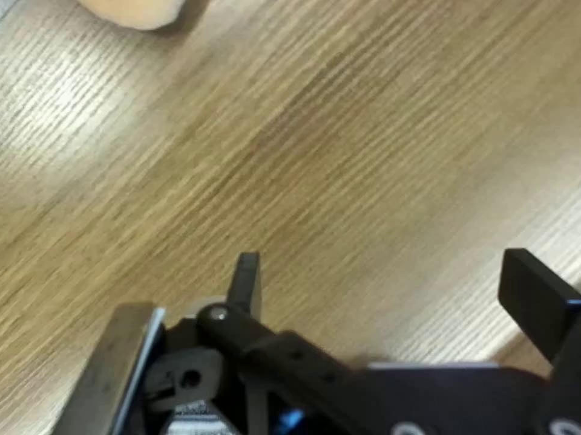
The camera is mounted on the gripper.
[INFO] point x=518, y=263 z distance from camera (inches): 5.7
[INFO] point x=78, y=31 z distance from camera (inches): 8.0
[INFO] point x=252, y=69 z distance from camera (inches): 8.3
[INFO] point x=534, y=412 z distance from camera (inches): 2.8
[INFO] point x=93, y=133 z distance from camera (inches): 8.5
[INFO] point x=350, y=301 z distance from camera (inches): 9.8
